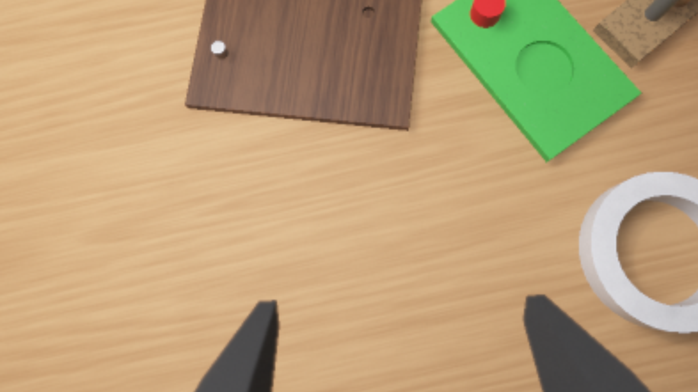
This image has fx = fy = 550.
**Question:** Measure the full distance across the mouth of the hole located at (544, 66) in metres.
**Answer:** 0.045 meters.

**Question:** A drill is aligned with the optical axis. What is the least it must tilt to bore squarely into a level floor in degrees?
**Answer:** 10°.

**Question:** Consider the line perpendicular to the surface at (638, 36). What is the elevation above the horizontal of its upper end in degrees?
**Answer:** 90°.

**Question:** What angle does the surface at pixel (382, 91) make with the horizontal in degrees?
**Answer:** 0°.

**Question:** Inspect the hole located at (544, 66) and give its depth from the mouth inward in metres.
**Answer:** 0.005 meters.

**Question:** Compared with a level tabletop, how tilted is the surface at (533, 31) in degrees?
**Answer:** 1°.

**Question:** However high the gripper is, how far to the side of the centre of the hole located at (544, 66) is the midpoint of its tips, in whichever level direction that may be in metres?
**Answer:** 0.216 meters.

